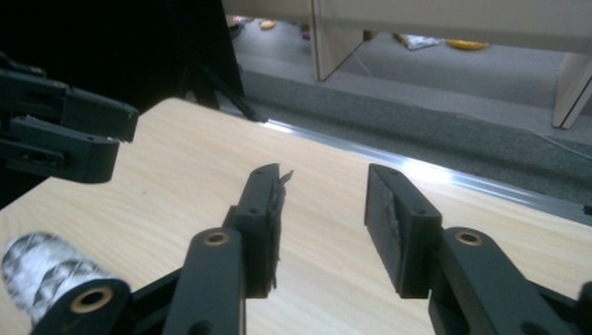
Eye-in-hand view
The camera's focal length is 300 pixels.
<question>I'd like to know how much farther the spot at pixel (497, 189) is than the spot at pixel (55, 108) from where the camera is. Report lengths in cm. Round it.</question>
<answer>Close to 95 centimetres.</answer>
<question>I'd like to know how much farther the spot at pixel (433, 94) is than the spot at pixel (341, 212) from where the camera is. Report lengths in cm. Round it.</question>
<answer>Close to 120 centimetres.</answer>
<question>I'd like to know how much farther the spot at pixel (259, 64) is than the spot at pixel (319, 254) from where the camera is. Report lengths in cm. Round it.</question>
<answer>Close to 169 centimetres.</answer>
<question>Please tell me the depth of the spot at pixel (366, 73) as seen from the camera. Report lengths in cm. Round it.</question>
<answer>The camera is 180 centimetres from the spot at pixel (366, 73).</answer>
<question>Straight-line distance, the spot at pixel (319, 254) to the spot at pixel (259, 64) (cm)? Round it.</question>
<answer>I get 188 centimetres.</answer>
